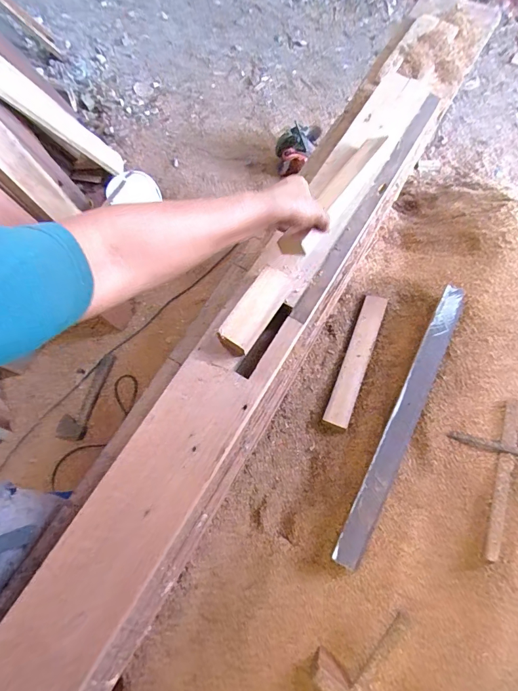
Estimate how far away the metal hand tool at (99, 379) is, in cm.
136.9
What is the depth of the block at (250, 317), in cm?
60.4
